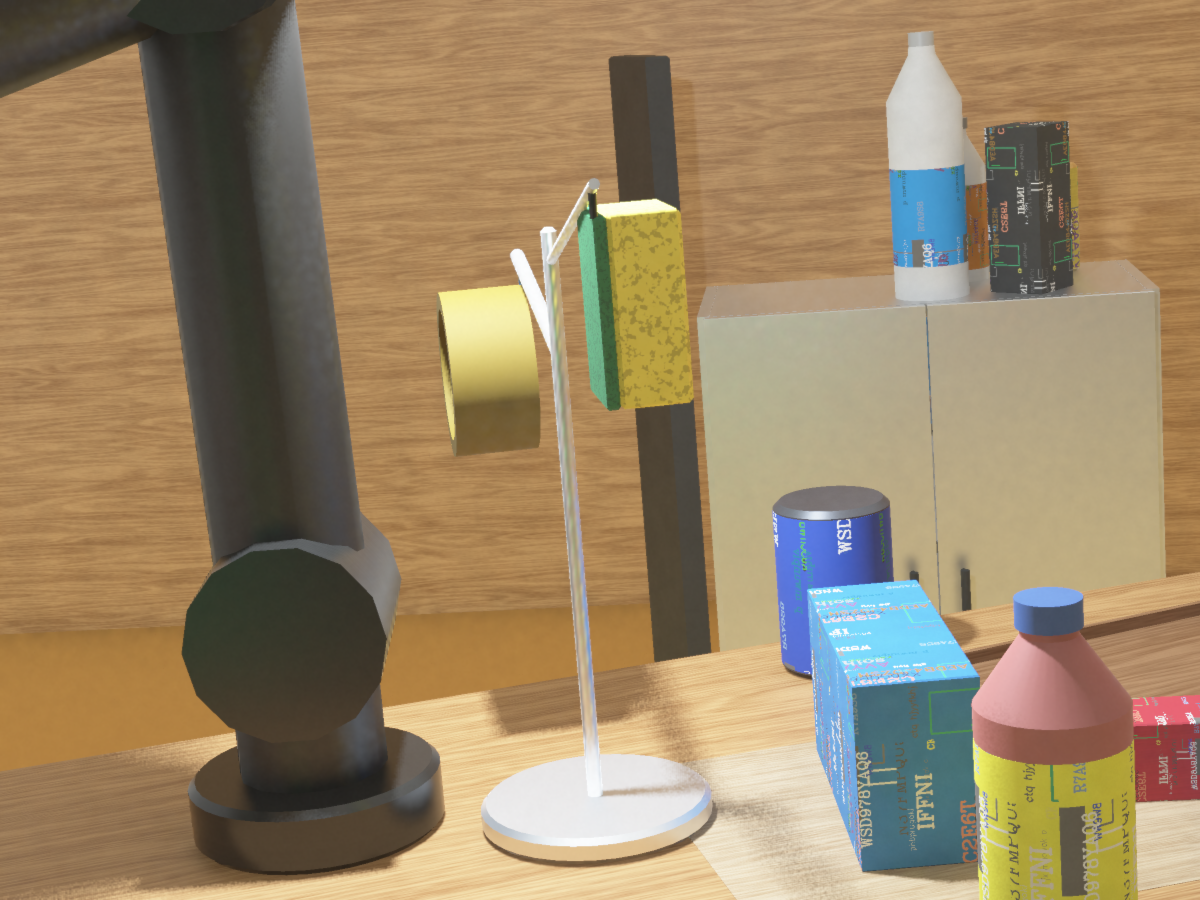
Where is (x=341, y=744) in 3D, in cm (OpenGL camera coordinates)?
(-13.6, -15.5, -109.8)

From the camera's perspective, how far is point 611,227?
89.6cm

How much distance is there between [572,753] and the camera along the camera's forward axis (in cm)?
122.2

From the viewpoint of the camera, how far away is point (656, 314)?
2.971 ft

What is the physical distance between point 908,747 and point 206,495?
38.1 centimetres

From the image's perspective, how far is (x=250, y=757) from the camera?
1106mm

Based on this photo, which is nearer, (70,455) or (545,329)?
(545,329)

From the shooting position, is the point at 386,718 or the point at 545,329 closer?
the point at 545,329

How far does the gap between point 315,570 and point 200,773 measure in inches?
6.32

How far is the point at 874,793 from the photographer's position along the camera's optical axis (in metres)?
1.019

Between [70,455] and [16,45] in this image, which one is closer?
[16,45]

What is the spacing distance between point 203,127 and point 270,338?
0.109 metres

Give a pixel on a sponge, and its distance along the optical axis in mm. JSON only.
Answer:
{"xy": [635, 305], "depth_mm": 904}

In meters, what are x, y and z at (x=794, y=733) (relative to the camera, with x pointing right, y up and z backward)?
(0.114, -0.166, -1.225)

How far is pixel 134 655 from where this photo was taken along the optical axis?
385.4 centimetres

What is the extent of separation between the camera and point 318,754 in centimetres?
109.3

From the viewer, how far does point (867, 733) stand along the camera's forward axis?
3.322ft

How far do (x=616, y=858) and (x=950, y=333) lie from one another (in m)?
1.479
